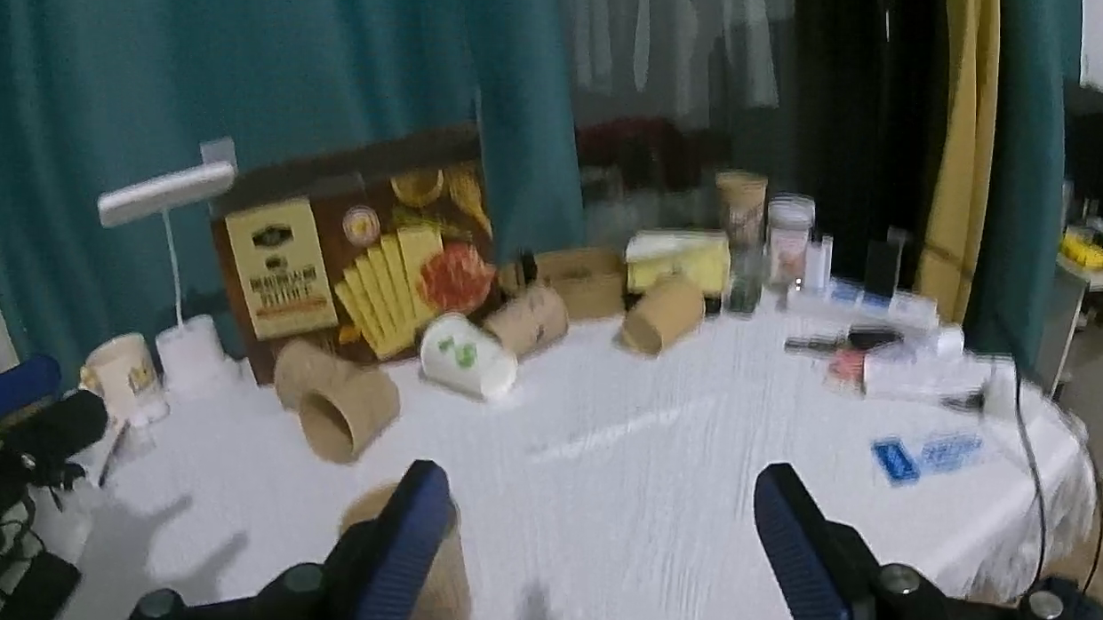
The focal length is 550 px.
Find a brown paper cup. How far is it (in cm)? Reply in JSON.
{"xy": [671, 308], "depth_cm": 59.0}
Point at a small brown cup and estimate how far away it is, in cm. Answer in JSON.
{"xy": [350, 404], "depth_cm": 44.1}
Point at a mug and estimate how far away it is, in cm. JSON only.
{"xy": [128, 360], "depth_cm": 50.2}
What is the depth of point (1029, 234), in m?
0.781
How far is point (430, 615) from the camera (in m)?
0.278
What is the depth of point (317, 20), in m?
0.532
